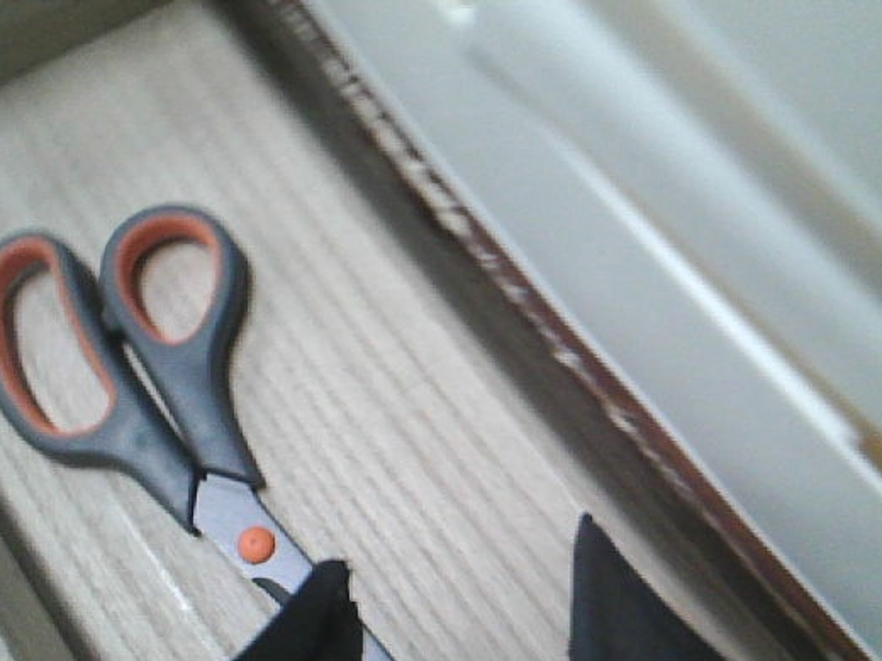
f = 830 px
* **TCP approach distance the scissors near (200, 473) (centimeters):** 10.8
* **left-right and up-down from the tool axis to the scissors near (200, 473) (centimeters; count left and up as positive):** (7.3, -3.2)
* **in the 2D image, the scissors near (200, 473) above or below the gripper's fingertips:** above
